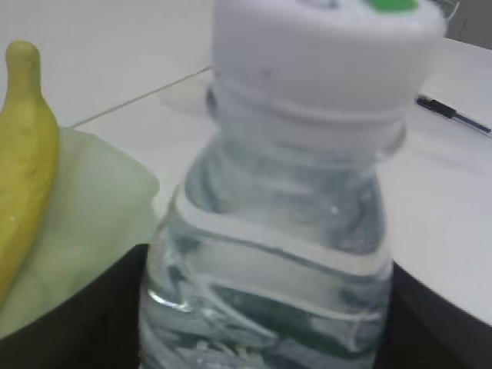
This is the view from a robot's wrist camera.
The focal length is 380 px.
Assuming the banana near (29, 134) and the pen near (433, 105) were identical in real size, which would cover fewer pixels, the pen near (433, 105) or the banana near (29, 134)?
The pen.
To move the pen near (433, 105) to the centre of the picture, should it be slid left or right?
Left.
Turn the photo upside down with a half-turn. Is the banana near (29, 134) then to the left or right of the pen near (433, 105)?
Right.
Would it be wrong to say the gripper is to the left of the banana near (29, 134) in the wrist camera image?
Yes.
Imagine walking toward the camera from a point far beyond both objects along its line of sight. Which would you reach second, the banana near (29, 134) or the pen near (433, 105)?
The banana.
